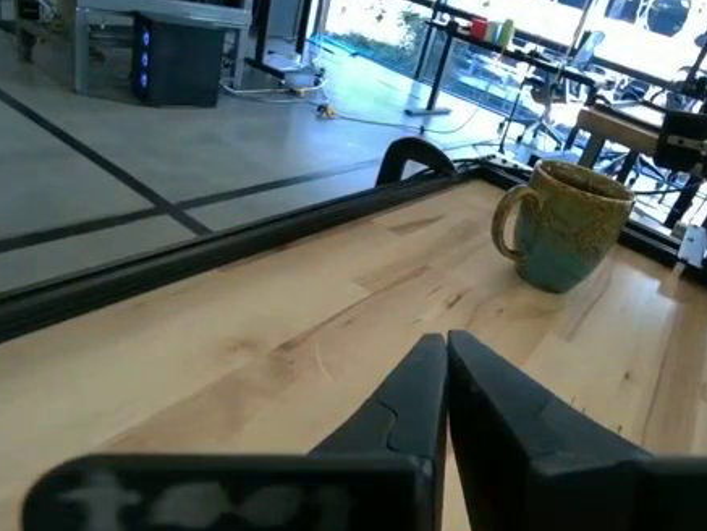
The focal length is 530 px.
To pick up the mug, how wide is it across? 11.0 cm.
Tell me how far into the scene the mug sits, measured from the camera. 46.8 cm.
